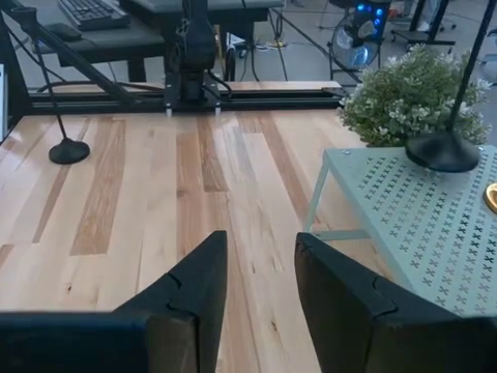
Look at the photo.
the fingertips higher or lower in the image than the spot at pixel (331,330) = higher
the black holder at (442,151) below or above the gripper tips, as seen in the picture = above
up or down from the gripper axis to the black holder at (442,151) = down
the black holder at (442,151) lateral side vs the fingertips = right
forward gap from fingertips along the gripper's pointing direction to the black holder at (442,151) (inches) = 9.5
